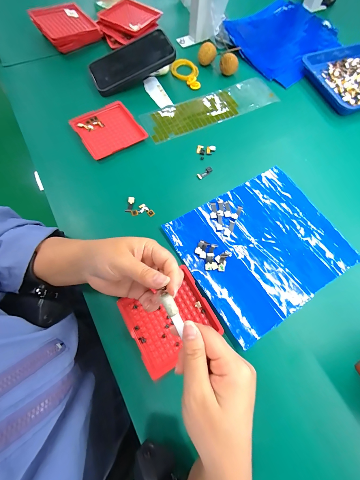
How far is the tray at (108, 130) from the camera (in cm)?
37.5
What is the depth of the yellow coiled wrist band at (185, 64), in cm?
44.0
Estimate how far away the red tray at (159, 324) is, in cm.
27.1
